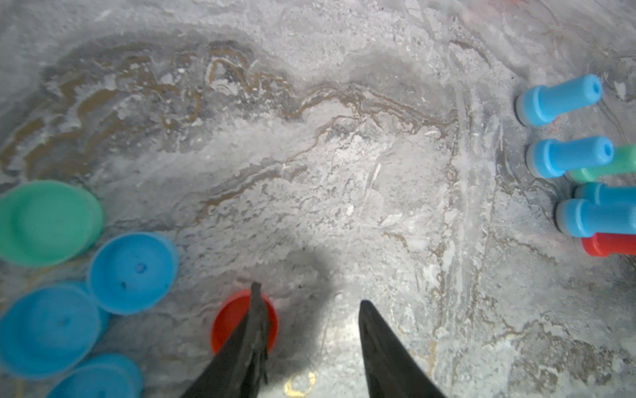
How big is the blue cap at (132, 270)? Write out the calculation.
Physical size ≈ 2.6 cm
Edges: (112, 239), (155, 303)
Size in pixels = √((155 - 112)² + (303 - 239)²) = 77 px
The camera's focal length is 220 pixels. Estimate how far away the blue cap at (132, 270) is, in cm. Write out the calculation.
Depth = focal length × physical size / size in pixels = 220 × 2.6 / 77 = 7.4 cm
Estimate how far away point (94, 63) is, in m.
0.087
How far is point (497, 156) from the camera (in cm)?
15.3
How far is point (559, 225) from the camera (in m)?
0.163
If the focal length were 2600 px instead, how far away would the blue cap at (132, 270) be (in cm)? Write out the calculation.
Depth = focal length × physical size / size in pixels = 2600 × 2.6 / 77 = 87.8 cm
